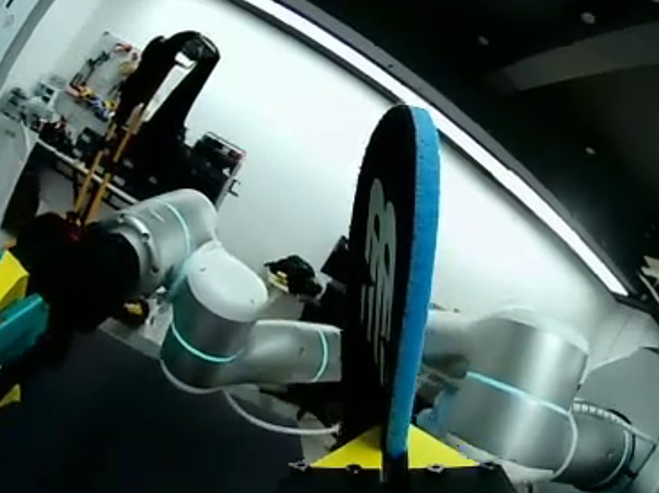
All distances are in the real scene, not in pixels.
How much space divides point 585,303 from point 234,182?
4.261 metres

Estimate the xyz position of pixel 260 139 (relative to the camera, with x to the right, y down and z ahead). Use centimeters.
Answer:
(-58.4, -87.8, 299.8)

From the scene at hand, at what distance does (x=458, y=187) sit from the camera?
3.411 meters

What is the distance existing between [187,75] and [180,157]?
0.603 meters

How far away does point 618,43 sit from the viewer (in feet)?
4.411

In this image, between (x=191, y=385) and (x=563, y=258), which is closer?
(x=191, y=385)

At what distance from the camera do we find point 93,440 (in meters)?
0.503

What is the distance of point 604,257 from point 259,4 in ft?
14.091

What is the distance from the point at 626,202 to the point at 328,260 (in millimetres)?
3345

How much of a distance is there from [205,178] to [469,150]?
222.1cm

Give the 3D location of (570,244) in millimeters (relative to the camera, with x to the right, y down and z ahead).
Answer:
(2642, -70, 3552)

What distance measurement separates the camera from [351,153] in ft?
10.370

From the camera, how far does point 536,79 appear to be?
225.4 centimetres

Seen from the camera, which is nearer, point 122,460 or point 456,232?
point 122,460

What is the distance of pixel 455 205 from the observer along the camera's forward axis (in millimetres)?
3428

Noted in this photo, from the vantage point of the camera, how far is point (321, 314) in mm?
2007

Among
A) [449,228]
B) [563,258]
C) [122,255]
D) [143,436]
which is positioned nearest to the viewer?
[122,255]

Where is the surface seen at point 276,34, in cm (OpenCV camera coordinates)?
(-53.0, -183.9, 290.0)

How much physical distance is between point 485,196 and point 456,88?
3.807 ft

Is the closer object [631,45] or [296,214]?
[631,45]

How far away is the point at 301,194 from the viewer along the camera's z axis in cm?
312.1

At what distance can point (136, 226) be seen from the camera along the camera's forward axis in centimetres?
33.8

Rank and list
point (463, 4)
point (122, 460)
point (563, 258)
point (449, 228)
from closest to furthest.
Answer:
1. point (122, 460)
2. point (463, 4)
3. point (449, 228)
4. point (563, 258)
